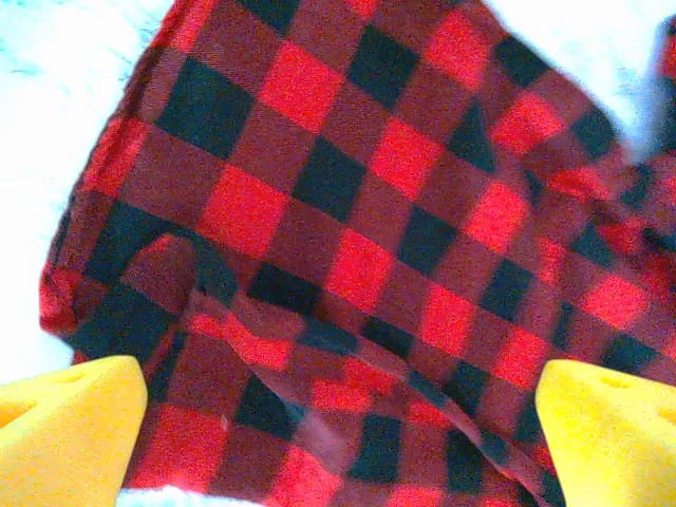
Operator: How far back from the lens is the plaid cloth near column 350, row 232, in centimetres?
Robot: Maybe 24.9 cm.
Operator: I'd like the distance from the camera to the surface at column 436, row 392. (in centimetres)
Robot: Its depth is about 26.3 cm.
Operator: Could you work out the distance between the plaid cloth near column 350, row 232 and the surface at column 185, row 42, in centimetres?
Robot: Roughly 13.2 cm.
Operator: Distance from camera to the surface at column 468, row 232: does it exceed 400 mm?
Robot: No.
